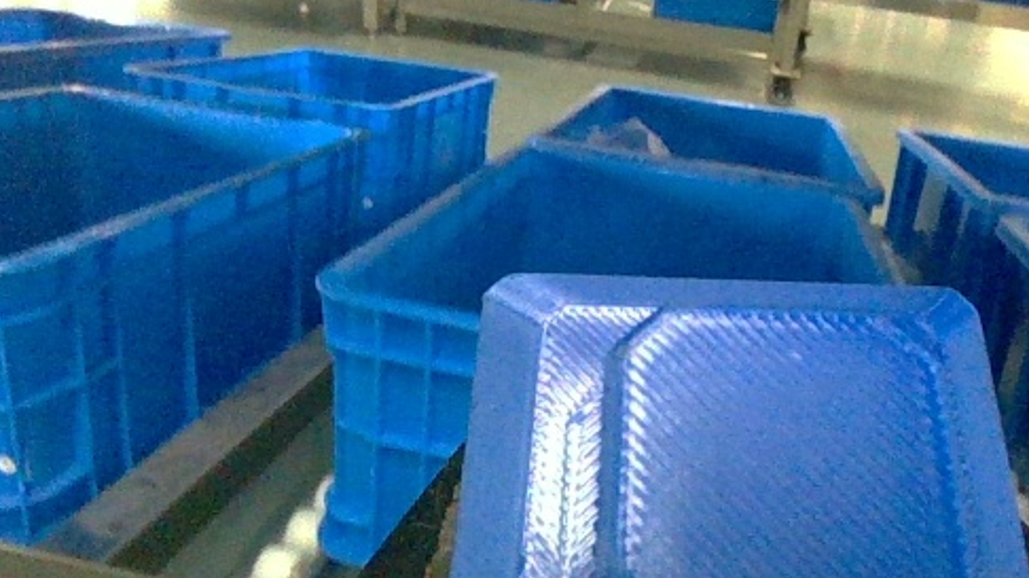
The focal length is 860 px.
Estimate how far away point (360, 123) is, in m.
0.892
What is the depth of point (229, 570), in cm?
46.9
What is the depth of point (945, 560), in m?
0.062
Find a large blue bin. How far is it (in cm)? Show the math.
Position in the image: (729, 553)
Opposite edges: (460, 520), (1017, 520)
Size in pixels = 1017 − 460 = 557 px
Actual size ≈ 4.2 cm
Distance from the camera = focal length × actual size ÷ size in pixels = 860 × 4.2 ÷ 557 = 6.5 cm
